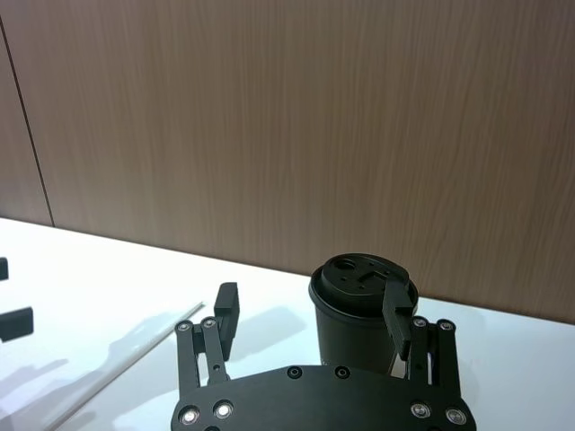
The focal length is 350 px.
**Question:** Quick one: depth of the cup at x=355, y=287?
Options: 41.3 cm | 61.7 cm | 27.7 cm
**Answer:** 27.7 cm

**Question:** Determine whether pixel x=34, y=256 is located at a distance greater than 22 cm from the camera.
Options: No | Yes
**Answer:** Yes

**Question:** Checking: how far is pixel x=303, y=153 from the cup at x=355, y=287?
Options: 20.9 cm | 65.6 cm | 37.0 cm
**Answer:** 20.9 cm

**Question:** camera to pixel x=343, y=400 distance pls
Options: 10.6 cm | 6.8 cm
**Answer:** 10.6 cm

**Question:** Check whether the distance from the camera to pixel x=317, y=49 is below 30 cm.
Options: Yes | No
**Answer:** No

